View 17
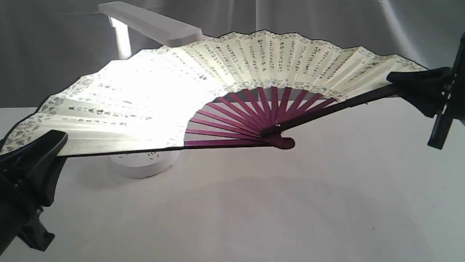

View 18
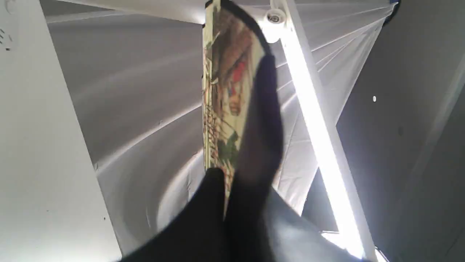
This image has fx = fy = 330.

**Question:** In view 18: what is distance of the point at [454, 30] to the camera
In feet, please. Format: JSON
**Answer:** {"value_ft": 9.1}

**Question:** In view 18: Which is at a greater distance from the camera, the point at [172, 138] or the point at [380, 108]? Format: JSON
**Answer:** {"value": "point at [380, 108]"}

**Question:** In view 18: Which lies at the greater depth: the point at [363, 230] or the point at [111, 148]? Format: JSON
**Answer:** {"value": "point at [111, 148]"}

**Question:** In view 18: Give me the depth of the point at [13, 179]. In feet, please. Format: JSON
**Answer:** {"value_ft": 1.3}

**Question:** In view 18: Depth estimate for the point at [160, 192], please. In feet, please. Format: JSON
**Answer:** {"value_ft": 6.2}

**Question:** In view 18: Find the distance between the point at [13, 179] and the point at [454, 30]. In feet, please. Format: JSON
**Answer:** {"value_ft": 10.8}

